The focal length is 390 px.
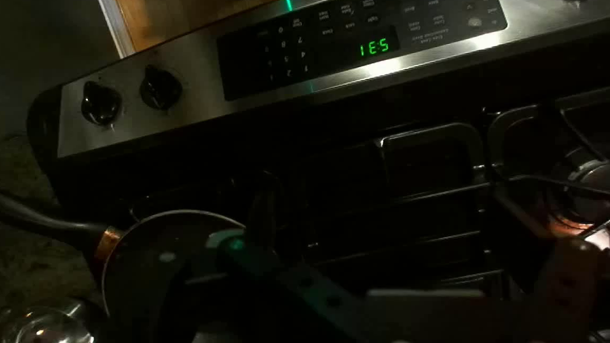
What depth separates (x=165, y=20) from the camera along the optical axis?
4.213 feet

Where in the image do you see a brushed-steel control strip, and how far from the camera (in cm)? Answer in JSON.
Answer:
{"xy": [197, 81], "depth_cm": 44.8}

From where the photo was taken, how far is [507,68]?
410 millimetres

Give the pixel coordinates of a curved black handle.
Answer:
(32,220)

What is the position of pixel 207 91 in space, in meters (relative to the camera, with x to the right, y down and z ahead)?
(-0.112, -0.092, 0.443)

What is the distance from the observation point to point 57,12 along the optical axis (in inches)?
39.11

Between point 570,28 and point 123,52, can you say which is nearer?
point 570,28

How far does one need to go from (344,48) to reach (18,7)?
85.2 centimetres

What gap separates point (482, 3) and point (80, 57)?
1.016 meters

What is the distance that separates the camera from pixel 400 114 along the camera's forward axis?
0.448 m

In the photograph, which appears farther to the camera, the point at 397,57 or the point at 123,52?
the point at 123,52

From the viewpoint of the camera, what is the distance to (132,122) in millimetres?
451

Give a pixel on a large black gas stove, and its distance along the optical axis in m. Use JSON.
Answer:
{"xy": [301, 126], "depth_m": 0.445}

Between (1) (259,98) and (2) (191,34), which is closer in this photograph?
(1) (259,98)

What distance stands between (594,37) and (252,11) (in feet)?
1.188

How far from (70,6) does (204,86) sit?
0.872 meters

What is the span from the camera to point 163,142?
0.450 m

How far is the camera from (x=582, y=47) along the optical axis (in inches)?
15.65

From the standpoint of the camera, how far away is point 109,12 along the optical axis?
4.025ft

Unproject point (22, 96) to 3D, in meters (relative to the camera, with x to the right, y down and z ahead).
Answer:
(-0.596, -0.158, 0.816)
